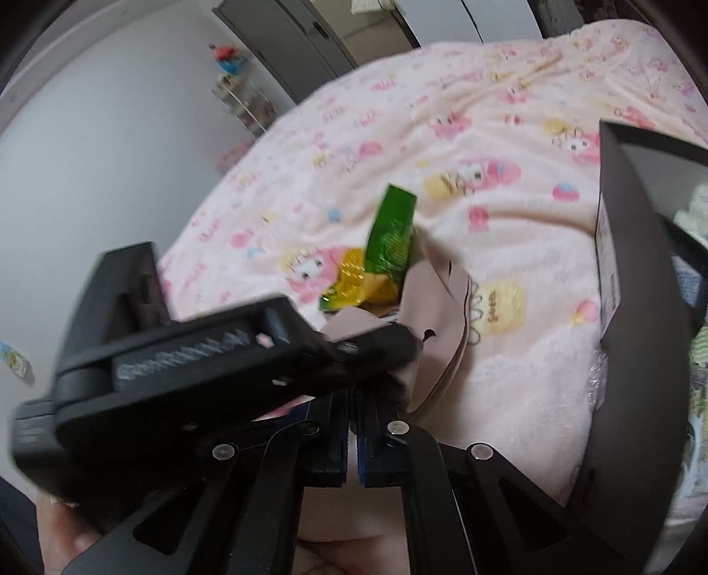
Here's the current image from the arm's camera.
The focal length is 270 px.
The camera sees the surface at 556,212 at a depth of 0.172 m.
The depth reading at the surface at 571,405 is 0.107 m.
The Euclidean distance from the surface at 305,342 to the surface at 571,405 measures 0.146 m.
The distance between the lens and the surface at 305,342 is 0.069 m.
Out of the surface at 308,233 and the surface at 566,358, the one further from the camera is the surface at 308,233.
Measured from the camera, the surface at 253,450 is 0.070 m away.
